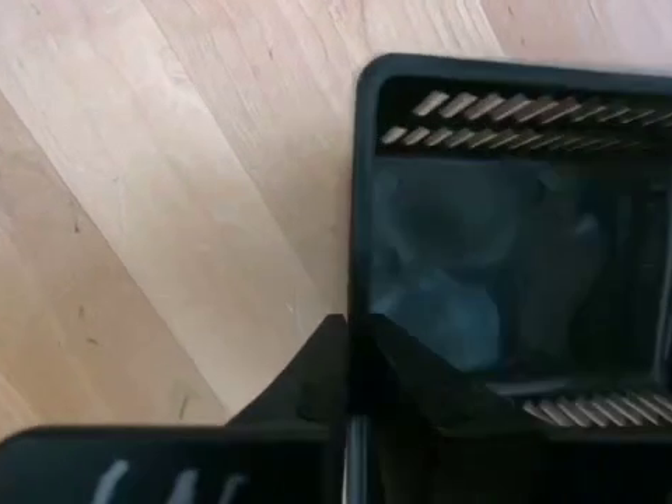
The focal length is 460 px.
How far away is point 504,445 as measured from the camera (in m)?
0.042

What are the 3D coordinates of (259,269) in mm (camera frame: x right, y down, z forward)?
(-24, 5, 140)

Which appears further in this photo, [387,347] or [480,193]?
[480,193]

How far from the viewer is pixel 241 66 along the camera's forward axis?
5.15 inches

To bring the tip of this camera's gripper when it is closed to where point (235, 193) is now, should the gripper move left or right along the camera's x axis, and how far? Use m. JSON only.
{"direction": "left", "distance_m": 0.034}

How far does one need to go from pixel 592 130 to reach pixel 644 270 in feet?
0.214

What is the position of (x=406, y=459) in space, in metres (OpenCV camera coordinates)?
(0.011, 0.032, 0.070)

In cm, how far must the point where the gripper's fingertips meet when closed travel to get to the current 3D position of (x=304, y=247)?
4.1

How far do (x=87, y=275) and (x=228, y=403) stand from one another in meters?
0.059

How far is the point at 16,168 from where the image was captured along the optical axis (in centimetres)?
12.0

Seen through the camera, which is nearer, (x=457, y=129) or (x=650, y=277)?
(x=457, y=129)

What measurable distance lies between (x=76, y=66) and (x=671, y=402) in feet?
0.720

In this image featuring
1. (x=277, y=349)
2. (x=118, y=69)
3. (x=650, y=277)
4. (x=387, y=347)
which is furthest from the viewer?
(x=650, y=277)

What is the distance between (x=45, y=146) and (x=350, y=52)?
9.2 cm

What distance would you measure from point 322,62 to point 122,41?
0.057 meters

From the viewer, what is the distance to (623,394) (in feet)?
0.549

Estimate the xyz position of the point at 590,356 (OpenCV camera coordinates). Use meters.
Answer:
(0.090, 0.037, 0.166)

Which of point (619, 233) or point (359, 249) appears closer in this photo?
point (359, 249)

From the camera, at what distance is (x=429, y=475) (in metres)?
0.061

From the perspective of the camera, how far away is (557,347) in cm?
16.3

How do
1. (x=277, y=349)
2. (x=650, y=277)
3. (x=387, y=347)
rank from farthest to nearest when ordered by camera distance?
1. (x=650, y=277)
2. (x=277, y=349)
3. (x=387, y=347)

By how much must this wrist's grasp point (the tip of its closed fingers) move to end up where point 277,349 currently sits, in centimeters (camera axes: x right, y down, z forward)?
(-2.3, 1.2, 3.5)

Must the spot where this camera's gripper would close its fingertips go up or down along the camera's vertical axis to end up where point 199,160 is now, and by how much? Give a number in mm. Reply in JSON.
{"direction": "up", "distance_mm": 46}

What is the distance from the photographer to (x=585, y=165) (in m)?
0.154

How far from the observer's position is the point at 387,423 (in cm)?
8.0

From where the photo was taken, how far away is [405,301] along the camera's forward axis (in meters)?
0.148

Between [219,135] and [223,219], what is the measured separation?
25mm
